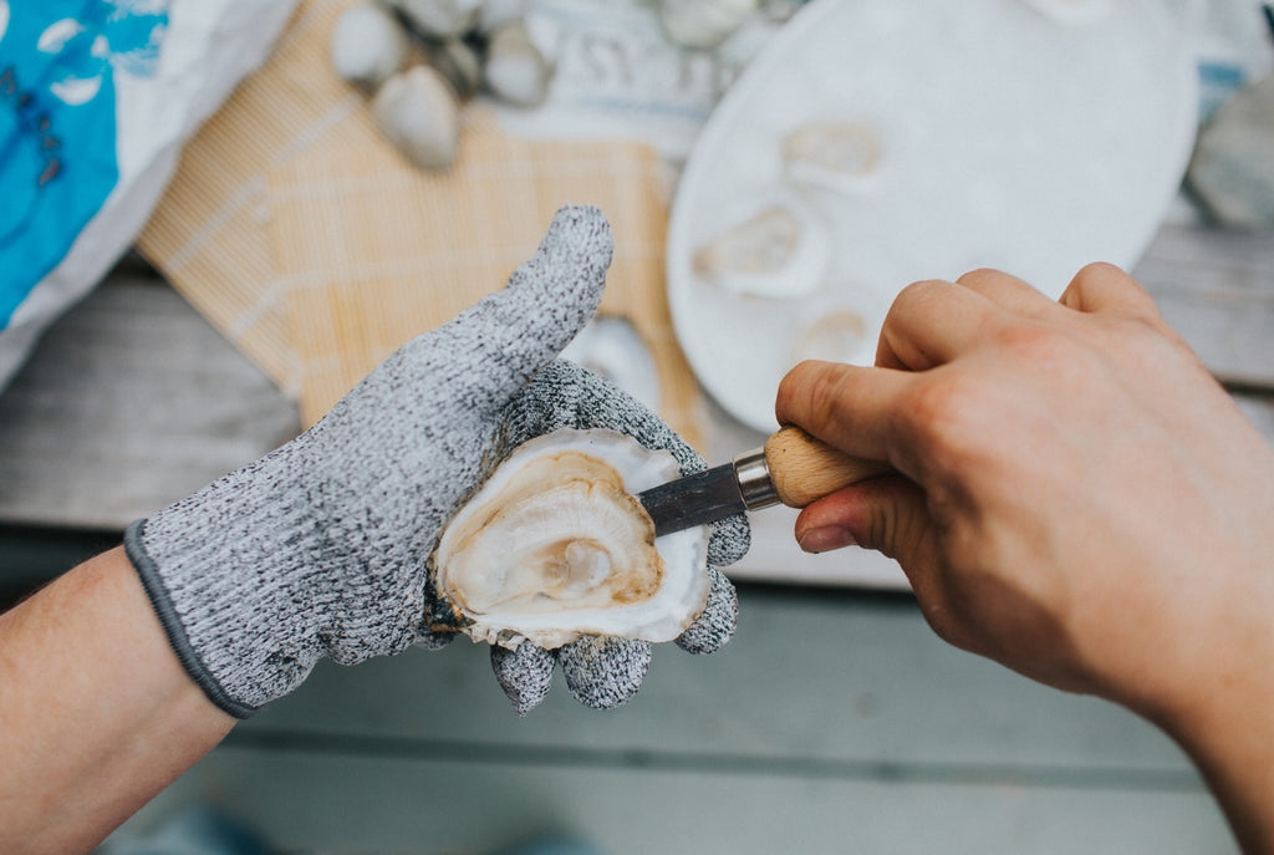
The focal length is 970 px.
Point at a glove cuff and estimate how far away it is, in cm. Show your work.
Position in the image: (174, 625)
Endpoints: (123, 533), (235, 716)
Size in pixels = √((235 - 123)² + (716 - 533)²) = 215 px
Physical size ≈ 7.4 cm
Distance = focal length · physical size / size in pixels = 970 · 7.4 / 215 = 33.4 cm
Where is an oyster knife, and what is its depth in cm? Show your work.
Position in the image: (757, 481)
Endpoints: (642, 505), (887, 466)
Size in pixels = √((887 - 642)² + (505 - 466)²) = 248 px
Physical size ≈ 8.0 cm
Distance = focal length · physical size / size in pixels = 970 · 8.0 / 248 = 31.3 cm
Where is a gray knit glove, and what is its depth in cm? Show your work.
Position in the image: (375, 493)
Endpoints: (187, 666), (609, 259)
Size in pixels = √((609 - 187)² + (666 - 259)²) = 586 px
Physical size ≈ 20.1 cm
Distance = focal length · physical size / size in pixels = 970 · 20.1 / 586 = 33.3 cm
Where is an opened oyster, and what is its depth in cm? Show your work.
Position in the image: (569, 549)
Endpoints: (431, 570), (706, 529)
Size in pixels = √((706 - 431)² + (570 - 529)²) = 278 px
Physical size ≈ 10.4 cm
Distance = focal length · physical size / size in pixels = 970 · 10.4 / 278 = 36.3 cm
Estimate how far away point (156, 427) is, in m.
0.49
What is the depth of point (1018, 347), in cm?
26.5
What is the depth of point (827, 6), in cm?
47.1
